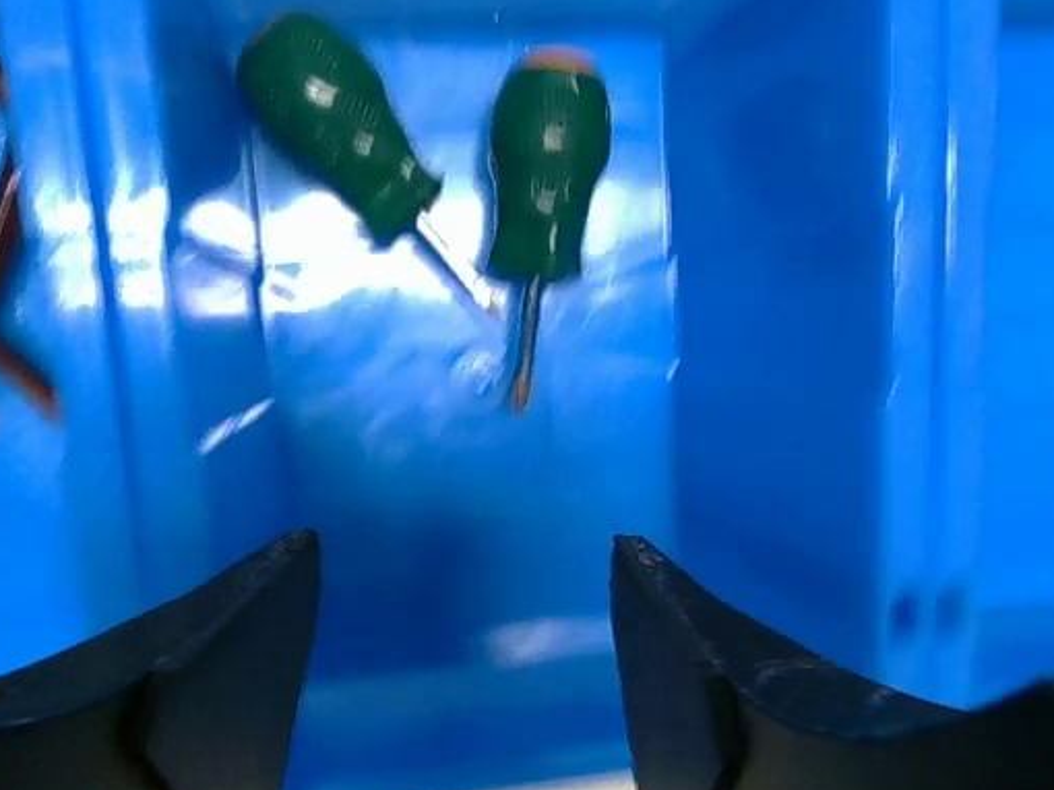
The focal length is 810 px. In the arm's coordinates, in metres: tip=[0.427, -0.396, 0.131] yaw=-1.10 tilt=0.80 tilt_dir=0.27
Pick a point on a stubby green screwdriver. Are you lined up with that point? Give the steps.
Stubby green screwdriver: pixel (315, 96)
Where the gripper would land if it went straight down: (406, 480)
Gap right in the image ≈ -0.027 m
Gap up in the image ≈ 0.104 m
Image right, in the arm's axes = (cos(yaw), sin(yaw)) = (cos(-1.10), sin(-1.10)) = (0.454, -0.891)
Image up, in the arm's axes = (-sin(yaw), cos(yaw)) = (0.891, 0.454)
Move = gap right × image right + gap up × image up = -0.027 × (0.454, -0.891) + 0.104 × (0.891, 0.454) = (0.080, 0.071) m
Target = tip + move = (0.427, -0.396) + (0.080, 0.071) = (0.507, -0.325) m
Distance to move = √(0.080² + 0.071²) = 0.107 m
Lined up (within 0.02 m)? 0.107 ≥ 0.02, so no
